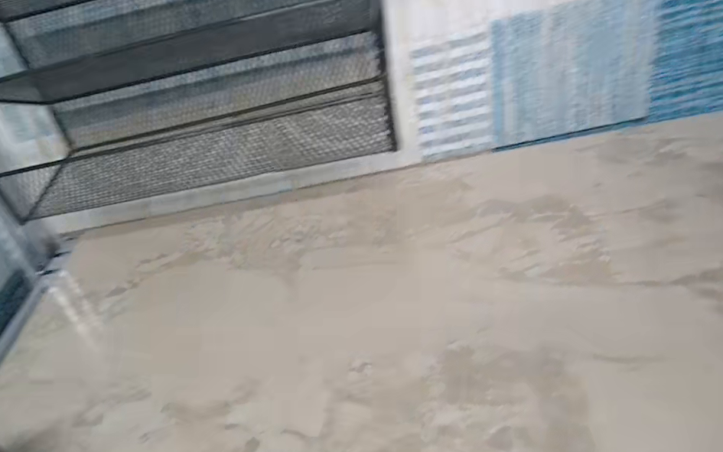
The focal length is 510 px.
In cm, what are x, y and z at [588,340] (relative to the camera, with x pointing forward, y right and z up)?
(32.6, 12.8, -6.4)

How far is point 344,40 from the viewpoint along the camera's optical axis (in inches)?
18.12

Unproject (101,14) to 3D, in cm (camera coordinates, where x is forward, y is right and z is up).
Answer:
(43.7, -23.5, 17.7)

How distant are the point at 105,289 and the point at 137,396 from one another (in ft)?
0.478

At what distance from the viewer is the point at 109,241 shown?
1.678 ft

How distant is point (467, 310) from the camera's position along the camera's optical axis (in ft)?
1.175

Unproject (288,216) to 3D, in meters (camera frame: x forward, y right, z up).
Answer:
(0.486, -0.073, 0.008)

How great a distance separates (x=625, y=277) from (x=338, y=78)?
10.63 inches

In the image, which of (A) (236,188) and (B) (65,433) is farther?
(A) (236,188)

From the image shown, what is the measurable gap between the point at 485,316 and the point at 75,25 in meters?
0.415

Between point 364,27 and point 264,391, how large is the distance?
29.2 cm

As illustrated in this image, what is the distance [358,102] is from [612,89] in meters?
0.226

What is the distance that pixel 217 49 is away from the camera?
462 millimetres

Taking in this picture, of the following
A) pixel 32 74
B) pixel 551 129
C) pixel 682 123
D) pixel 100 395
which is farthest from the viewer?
pixel 551 129

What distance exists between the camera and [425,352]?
0.335 meters

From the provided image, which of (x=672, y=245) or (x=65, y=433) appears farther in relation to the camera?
(x=672, y=245)

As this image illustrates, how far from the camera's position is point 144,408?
32.8 centimetres

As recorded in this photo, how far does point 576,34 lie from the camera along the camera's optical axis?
1.604ft

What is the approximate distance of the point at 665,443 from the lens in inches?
10.73

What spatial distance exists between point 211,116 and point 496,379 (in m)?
0.340

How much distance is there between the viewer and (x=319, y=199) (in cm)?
50.2

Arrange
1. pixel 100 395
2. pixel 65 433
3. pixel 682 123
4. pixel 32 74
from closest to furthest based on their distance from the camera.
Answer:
pixel 65 433 < pixel 100 395 < pixel 32 74 < pixel 682 123
